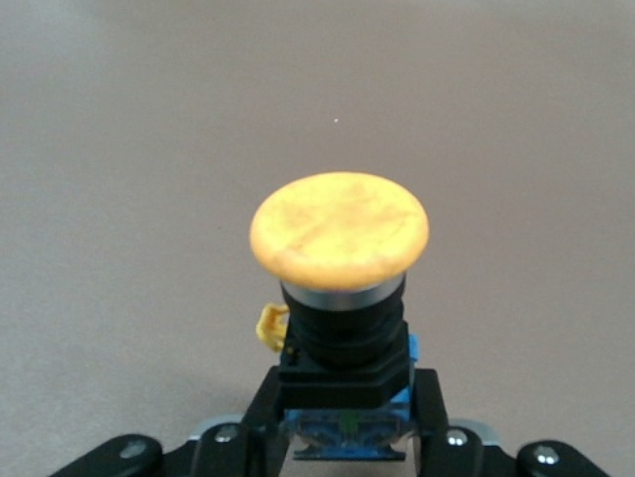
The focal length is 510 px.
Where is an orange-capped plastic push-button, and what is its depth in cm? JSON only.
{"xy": [332, 231], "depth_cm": 10.4}
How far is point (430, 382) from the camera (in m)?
0.153
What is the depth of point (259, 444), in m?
0.122
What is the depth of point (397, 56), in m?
0.380
